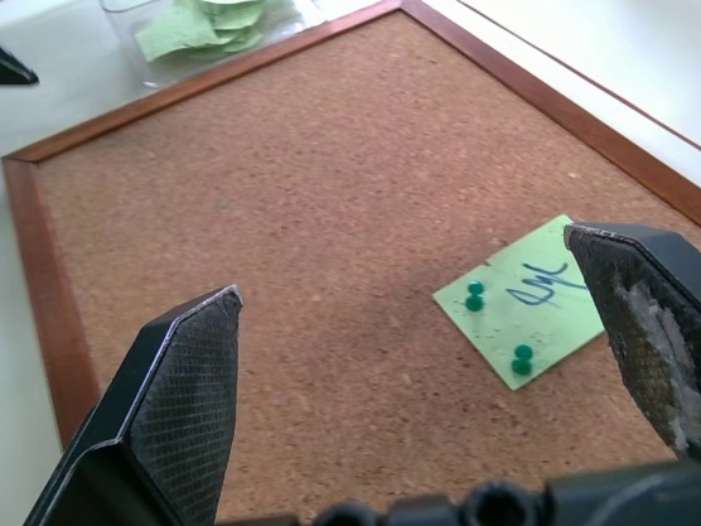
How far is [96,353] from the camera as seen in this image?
210 millimetres

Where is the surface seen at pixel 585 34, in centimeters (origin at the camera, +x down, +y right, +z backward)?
(-16.2, 16.7, -34.5)

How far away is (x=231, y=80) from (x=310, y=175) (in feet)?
0.345

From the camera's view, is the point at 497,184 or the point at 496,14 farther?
the point at 496,14

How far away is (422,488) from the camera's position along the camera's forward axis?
0.558 feet

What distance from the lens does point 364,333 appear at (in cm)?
20.5

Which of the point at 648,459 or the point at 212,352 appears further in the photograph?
the point at 648,459

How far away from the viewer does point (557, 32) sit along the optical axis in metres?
0.348

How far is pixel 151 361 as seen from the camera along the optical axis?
71mm

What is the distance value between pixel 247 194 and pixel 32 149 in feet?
0.468

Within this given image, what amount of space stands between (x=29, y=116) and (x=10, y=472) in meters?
0.234

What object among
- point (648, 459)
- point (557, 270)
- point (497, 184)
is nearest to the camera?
point (648, 459)

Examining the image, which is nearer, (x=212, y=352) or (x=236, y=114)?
(x=212, y=352)

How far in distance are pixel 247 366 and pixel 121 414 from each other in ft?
0.456

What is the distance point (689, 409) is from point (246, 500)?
0.148 metres

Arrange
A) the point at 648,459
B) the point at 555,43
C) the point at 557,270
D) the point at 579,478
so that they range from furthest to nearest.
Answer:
1. the point at 555,43
2. the point at 557,270
3. the point at 648,459
4. the point at 579,478

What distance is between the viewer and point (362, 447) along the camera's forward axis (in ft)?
0.589

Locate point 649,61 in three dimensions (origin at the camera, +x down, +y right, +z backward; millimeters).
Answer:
(-135, 200, -324)

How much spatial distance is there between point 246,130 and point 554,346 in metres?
0.198

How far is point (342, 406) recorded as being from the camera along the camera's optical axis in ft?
0.617

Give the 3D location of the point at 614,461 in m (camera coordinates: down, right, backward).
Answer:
(0.069, 0.092, -0.172)

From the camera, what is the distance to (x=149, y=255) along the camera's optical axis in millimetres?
237

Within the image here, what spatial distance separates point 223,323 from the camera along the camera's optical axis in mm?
96
